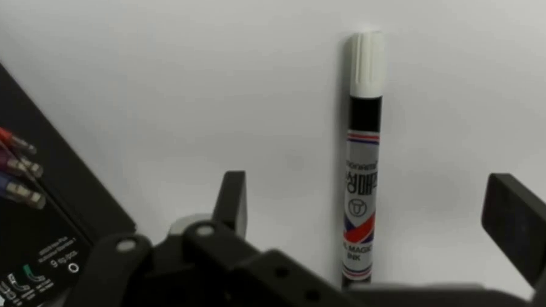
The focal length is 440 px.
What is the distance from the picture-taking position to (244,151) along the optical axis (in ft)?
0.746

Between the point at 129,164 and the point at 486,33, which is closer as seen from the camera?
the point at 486,33

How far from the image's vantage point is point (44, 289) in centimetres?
23.0

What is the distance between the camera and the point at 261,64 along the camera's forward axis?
0.689 feet

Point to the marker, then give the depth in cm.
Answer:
(362, 171), 20.9 cm

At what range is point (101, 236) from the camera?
0.222 meters

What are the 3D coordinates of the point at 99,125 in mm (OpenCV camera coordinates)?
(-89, -14, 230)

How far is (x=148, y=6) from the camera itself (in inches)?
8.10

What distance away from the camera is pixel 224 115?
0.221m

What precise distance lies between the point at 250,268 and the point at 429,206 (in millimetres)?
159

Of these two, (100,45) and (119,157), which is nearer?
(100,45)

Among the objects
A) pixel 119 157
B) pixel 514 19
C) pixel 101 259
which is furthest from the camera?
pixel 119 157

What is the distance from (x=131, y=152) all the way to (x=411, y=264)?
161mm

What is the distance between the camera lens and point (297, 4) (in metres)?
0.198

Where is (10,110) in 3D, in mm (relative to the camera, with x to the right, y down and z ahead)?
(-123, -20, 212)

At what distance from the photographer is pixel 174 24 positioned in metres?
0.207

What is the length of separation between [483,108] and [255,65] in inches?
4.33
